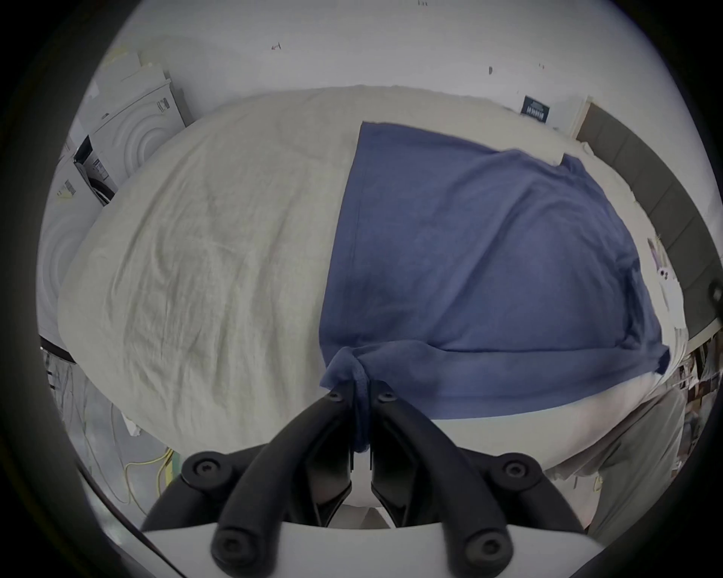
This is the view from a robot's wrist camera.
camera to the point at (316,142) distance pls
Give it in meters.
About 0.294 meters.
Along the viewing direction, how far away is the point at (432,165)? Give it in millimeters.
Roughly 256 millimeters.
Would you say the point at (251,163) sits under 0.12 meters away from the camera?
No
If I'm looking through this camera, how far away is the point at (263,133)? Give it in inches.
Maybe 13.2 inches.
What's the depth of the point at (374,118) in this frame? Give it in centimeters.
Looks like 34.4 centimeters.
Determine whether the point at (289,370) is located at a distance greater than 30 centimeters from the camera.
No
